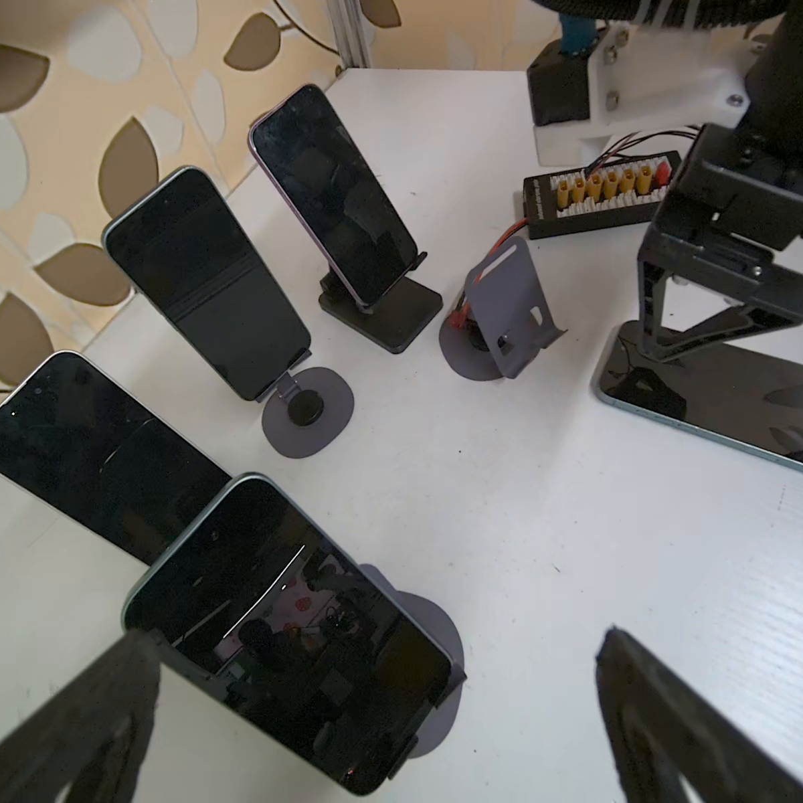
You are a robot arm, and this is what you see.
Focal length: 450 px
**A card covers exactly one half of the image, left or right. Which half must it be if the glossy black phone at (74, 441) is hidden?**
Left.

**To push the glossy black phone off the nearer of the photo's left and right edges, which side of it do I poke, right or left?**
Right.

